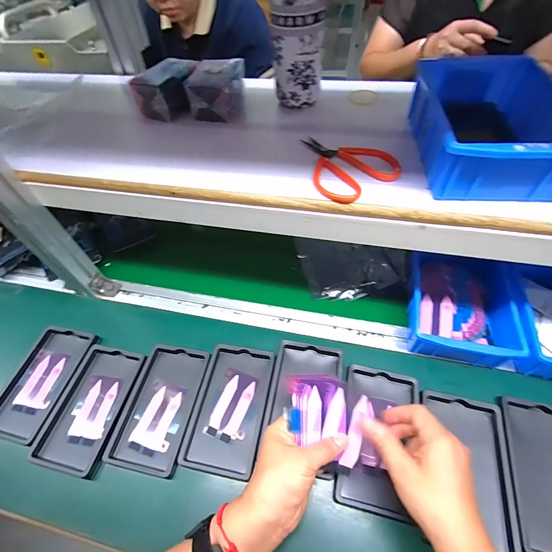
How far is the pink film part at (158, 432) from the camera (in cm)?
42.5
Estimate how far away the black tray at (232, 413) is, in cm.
42.2
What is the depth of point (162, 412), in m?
0.420
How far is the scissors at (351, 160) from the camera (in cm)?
35.6
